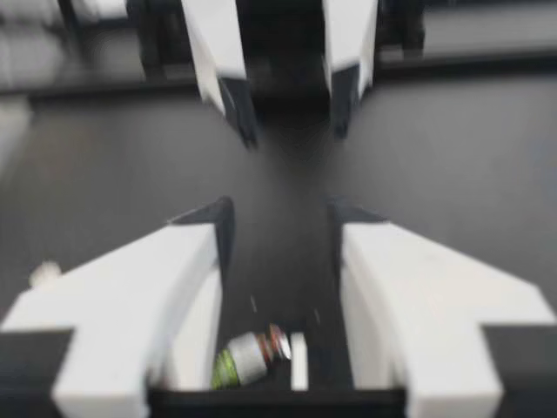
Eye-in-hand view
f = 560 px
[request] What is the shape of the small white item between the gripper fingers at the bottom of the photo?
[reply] A narrow upright rectangle
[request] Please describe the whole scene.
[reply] A blurry view looks past white and black gripper parts onto a dark grey surface. Near the bottom, between the fingers, is a small multicoloured object next to a thin white piece. A small pale item lies off to the left, and a dark bar runs across the scene near the top.
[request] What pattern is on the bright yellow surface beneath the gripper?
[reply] The surface beneath the gripper is dark grey, not bright yellow, and no pattern can be made out on it.
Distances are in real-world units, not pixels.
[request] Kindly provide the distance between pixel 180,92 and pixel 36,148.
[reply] 17.2 cm
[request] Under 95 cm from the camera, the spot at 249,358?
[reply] yes
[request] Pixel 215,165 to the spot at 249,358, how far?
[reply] 22.2 cm
